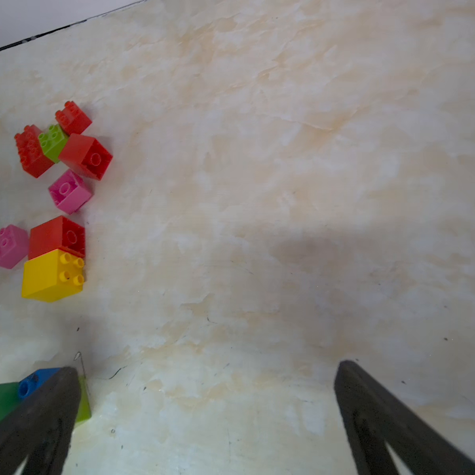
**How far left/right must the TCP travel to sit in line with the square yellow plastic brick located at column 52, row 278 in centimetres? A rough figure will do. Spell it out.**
Left fourteen centimetres

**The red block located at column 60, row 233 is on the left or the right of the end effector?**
Left

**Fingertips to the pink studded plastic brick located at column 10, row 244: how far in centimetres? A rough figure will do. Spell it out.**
Twenty-eight centimetres

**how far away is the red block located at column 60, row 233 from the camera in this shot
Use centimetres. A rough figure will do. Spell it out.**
Twenty-five centimetres

